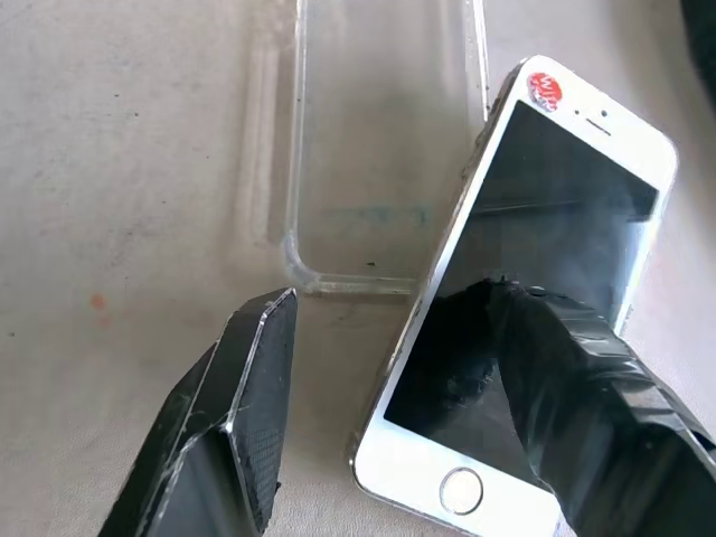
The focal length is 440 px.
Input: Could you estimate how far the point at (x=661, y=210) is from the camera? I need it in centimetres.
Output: 12.5
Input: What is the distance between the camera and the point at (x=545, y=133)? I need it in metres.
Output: 0.119
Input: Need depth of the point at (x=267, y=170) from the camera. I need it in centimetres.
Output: 13.0
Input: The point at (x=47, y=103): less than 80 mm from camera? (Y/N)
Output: N.
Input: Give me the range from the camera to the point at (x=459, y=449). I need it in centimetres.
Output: 10.1
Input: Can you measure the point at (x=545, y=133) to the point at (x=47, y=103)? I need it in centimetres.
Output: 13.9
